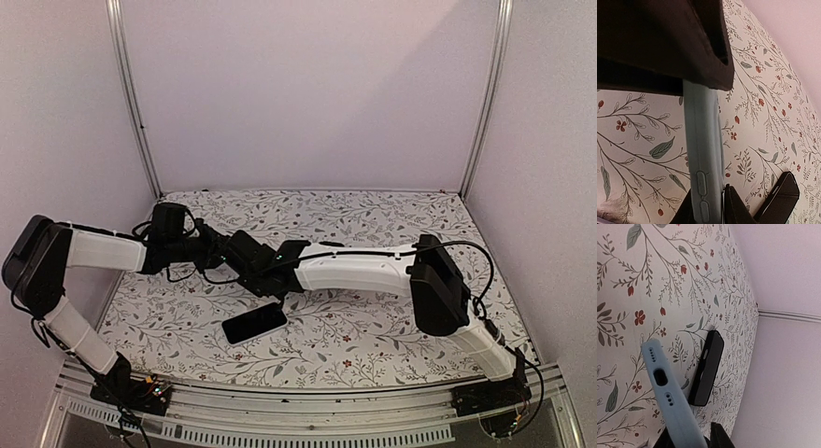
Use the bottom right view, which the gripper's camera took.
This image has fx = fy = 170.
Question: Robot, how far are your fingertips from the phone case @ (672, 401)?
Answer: 33 mm, roughly.

